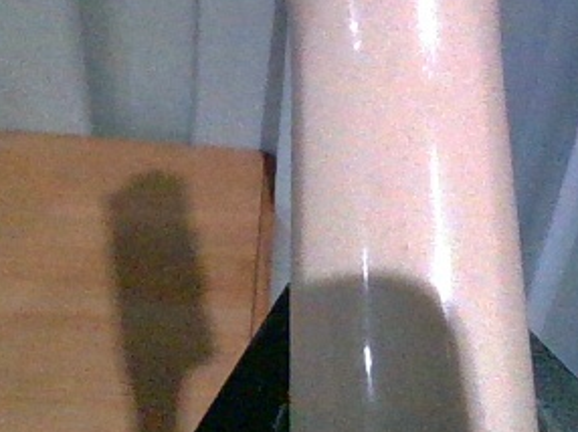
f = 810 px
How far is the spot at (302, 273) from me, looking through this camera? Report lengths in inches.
approx. 3.1 in
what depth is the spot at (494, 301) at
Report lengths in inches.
approx. 2.9 in
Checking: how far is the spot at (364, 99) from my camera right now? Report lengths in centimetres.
approx. 7.7 cm
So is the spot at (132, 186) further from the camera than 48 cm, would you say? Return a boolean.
true
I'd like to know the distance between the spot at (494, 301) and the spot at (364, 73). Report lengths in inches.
approx. 1.0 in
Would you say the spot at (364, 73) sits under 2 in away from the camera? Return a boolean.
false
